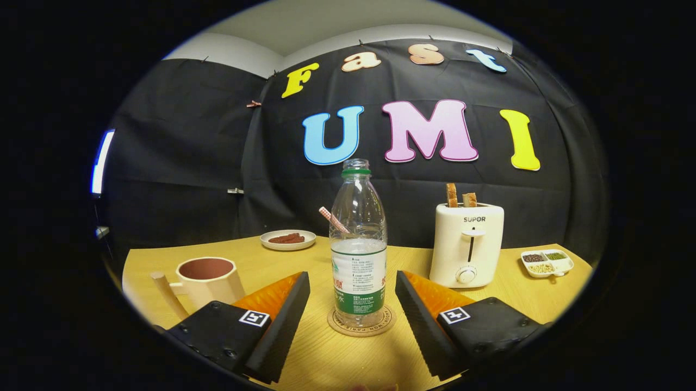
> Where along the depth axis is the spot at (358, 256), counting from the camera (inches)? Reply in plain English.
The camera is 6.2 inches from the spot at (358, 256).
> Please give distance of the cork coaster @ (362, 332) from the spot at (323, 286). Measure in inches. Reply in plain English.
It's about 5.9 inches.
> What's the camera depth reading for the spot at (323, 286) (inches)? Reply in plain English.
About 11.6 inches.
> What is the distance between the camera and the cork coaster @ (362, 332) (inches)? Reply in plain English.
Somewhere near 6.3 inches.
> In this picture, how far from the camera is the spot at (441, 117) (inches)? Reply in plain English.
Looks like 21.2 inches.
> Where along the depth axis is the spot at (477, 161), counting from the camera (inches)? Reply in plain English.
19.3 inches from the camera.
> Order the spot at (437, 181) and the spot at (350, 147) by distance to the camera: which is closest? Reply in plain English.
The spot at (437, 181) is in front.
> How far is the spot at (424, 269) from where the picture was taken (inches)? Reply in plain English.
Looks like 12.6 inches.
